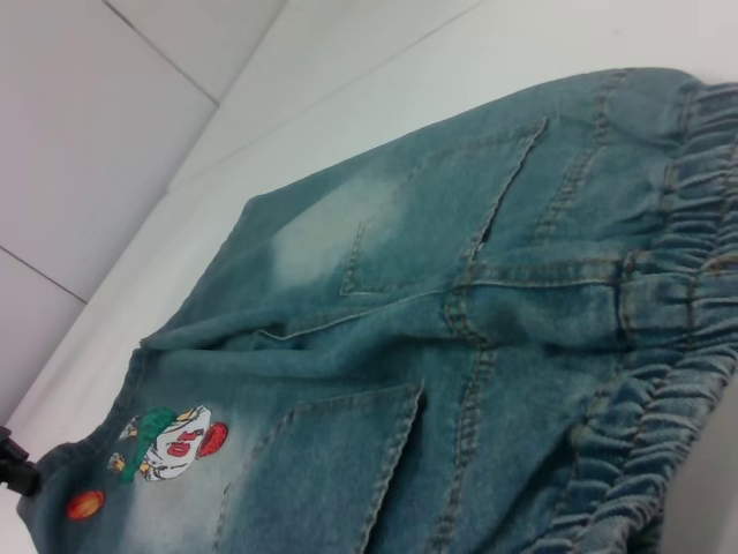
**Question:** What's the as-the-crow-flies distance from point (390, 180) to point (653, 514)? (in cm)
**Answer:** about 31.9 centimeters

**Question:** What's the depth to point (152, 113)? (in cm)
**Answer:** about 107.4 centimeters

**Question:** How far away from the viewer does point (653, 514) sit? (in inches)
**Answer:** about 8.7 inches

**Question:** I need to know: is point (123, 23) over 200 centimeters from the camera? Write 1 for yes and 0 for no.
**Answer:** 0

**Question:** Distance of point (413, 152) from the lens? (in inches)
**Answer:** about 19.5 inches

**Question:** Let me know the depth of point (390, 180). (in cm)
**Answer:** about 49.5 centimeters

